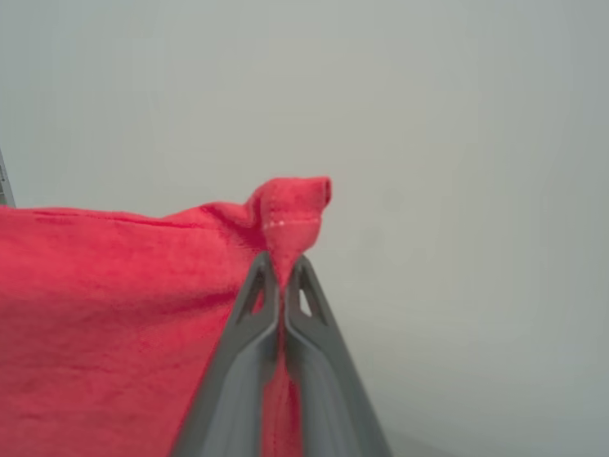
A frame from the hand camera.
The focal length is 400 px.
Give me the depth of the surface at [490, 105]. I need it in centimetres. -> 39.7cm
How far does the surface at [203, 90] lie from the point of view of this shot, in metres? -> 0.496m
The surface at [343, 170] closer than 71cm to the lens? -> yes
